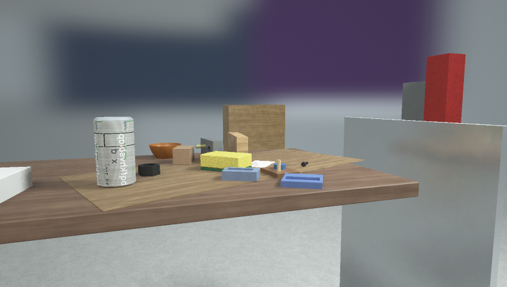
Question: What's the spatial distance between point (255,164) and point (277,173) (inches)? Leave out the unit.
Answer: 5.8

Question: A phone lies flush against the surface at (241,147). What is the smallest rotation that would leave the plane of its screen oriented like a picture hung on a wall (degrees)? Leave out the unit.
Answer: 0

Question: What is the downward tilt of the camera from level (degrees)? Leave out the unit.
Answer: 7

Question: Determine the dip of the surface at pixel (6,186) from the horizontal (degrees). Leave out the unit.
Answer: 90

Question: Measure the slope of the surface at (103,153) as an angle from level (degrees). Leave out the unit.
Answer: 90

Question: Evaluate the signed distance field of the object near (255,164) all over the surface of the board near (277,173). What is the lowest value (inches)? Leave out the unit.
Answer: 1.5

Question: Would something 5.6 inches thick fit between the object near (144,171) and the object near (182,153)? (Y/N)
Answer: N

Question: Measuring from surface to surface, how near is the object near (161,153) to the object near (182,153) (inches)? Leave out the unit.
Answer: 1.4

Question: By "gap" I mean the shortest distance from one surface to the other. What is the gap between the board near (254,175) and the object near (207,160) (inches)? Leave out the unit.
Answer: 1.1

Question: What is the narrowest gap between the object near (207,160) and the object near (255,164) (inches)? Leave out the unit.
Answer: 0.5

